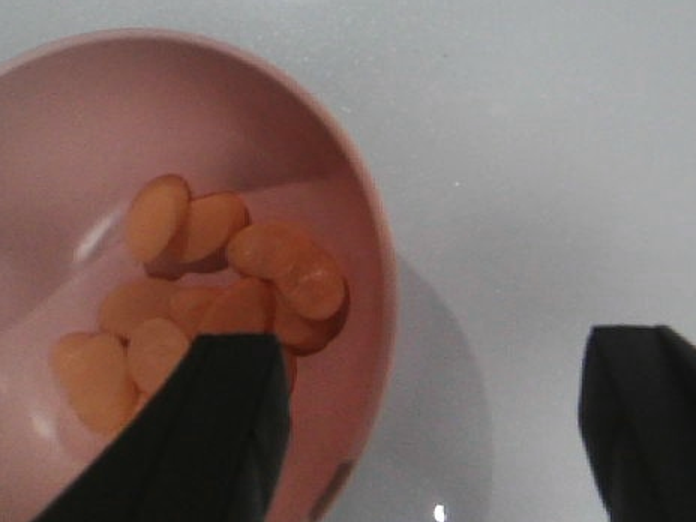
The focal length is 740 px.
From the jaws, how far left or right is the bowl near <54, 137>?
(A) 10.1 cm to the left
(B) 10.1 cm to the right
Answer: (A) 10.1 cm to the left
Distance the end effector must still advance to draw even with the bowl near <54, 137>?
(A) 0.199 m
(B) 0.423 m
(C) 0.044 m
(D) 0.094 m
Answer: (D) 0.094 m
